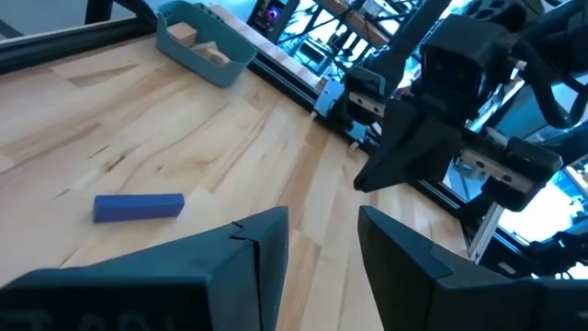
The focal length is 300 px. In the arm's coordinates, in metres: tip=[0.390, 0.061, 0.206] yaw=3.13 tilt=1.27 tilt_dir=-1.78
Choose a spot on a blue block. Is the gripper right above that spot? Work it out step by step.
Blue block: pixel (138, 207)
Where the gripper would land: below the picture
Offset right in the picture ~ -0.071 m
Offset up in the picture ~ 0.115 m
Picture right, in the arm's axes = (cos(yaw), sin(yaw)) = (cos(3.13), sin(3.13)) = (-1.000, 0.012)
Picture up, in the arm's axes = (-sin(yaw), cos(yaw)) = (-0.012, -1.000)
Move = offset right * picture right + offset up * picture up = -0.071 * (-1.000, 0.012) + 0.115 * (-0.012, -1.000) = (0.070, -0.116) m
Goal = tip + move = (0.390, 0.061) + (0.070, -0.116) = (0.460, -0.055) m
Distance to move = sqrt(0.070**2 + (-0.116)**2) = 0.135 m
Lined up (within 0.02 m)? 0.135 >= 0.02, so no
